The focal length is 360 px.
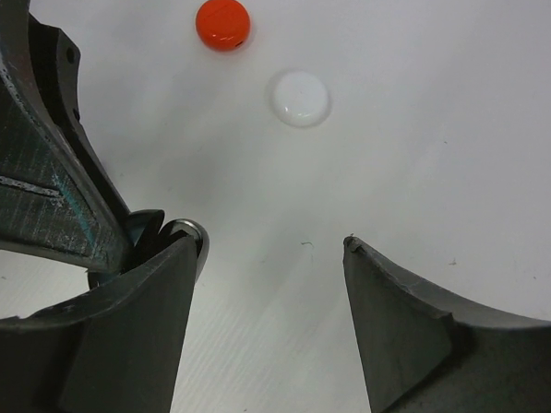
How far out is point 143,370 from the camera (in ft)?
0.295

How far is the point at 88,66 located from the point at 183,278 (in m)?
0.280

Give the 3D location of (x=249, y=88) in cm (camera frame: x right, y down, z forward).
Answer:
(-2.3, -10.7, 32.3)

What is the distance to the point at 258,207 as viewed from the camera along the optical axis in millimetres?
303

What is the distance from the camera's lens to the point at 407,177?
1.033 ft

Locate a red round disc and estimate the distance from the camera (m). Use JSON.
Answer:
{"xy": [223, 22], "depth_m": 0.315}

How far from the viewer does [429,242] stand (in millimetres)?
305

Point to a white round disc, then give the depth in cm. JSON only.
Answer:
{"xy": [300, 98], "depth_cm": 30.5}

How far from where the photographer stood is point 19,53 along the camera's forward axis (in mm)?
133

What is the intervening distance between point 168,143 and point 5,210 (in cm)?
19.1

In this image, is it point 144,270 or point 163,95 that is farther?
point 163,95

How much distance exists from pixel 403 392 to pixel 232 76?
0.298 metres

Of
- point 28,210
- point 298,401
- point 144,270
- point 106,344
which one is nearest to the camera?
point 106,344

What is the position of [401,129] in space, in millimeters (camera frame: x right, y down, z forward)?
(114, -69, 323)

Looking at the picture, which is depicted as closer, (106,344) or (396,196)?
(106,344)

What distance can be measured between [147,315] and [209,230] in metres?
0.207

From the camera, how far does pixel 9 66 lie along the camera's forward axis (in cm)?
12.5

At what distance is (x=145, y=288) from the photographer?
3.59 inches

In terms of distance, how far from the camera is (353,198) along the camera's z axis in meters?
0.309
